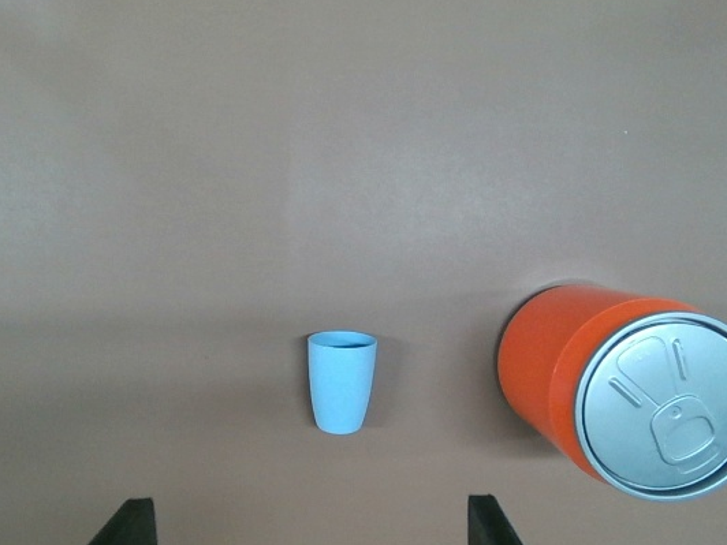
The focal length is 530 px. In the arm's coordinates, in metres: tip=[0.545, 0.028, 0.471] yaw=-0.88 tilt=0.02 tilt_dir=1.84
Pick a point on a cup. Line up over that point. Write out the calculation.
Cup: at (339, 354)
Going straight down, the gripper lands at: (343, 318)
Error right in the picture ~ -0.002 m
Error up in the picture ~ -0.029 m
Picture right, in the arm's axes = (cos(yaw), sin(yaw)) = (cos(-0.88), sin(-0.88)) = (0.637, -0.771)
Picture up, in the arm's axes = (-sin(yaw), cos(yaw)) = (0.771, 0.637)
Move = error right * picture right + error up * picture up = -0.002 * (0.637, -0.771) + (-0.029) * (0.771, 0.637) = (-0.024, -0.017) m
New position = tip + move = (0.545, 0.028) + (-0.024, -0.017) = (0.521, 0.011) m
Distance to move = sqrt((-0.024)**2 + (-0.017)**2) = 0.029 m
Already lined up (within 0.02 m)? 0.029 >= 0.02, so no
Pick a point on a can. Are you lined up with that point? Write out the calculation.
Can: at (642, 385)
Going straight down, the gripper lands at: (343, 318)
Error right in the picture ~ 0.256 m
Error up in the picture ~ -0.035 m
Picture right, in the arm's axes = (cos(yaw), sin(yaw)) = (cos(-0.88), sin(-0.88)) = (0.637, -0.771)
Picture up, in the arm's axes = (-sin(yaw), cos(yaw)) = (0.771, 0.637)
Move = error right * picture right + error up * picture up = 0.256 * (0.637, -0.771) + (-0.035) * (0.771, 0.637) = (0.136, -0.220) m
New position = tip + move = (0.545, 0.028) + (0.136, -0.220) = (0.681, -0.192) m
Distance to move = sqrt(0.136**2 + (-0.220)**2) = 0.259 m
Lined up (within 0.02 m)? 0.259 >= 0.02, so no
